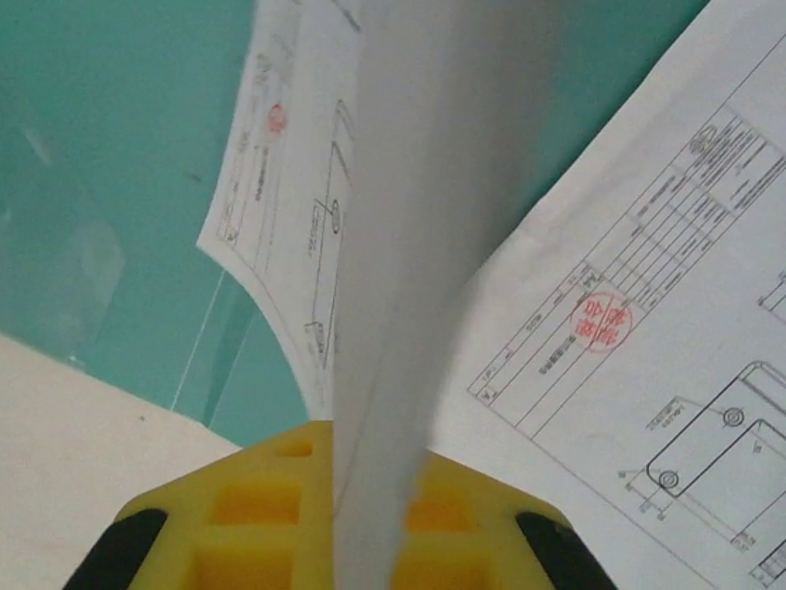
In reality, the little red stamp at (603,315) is 24 mm wide.
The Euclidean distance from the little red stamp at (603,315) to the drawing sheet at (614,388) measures 31 mm.
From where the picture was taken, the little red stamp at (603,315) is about 223 mm away.
